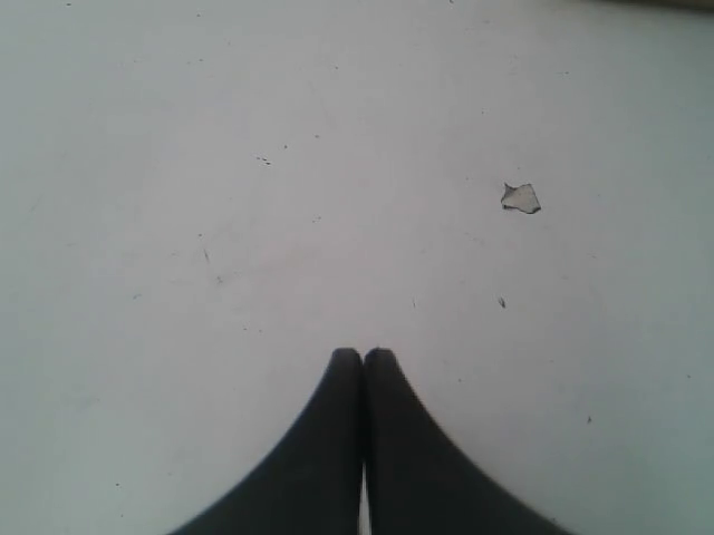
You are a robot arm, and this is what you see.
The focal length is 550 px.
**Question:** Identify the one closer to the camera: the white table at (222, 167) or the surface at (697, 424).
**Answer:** the surface at (697, 424)

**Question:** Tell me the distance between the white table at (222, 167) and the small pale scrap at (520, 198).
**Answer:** approx. 0.161 m

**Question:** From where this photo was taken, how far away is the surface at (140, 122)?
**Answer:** approx. 0.317 m

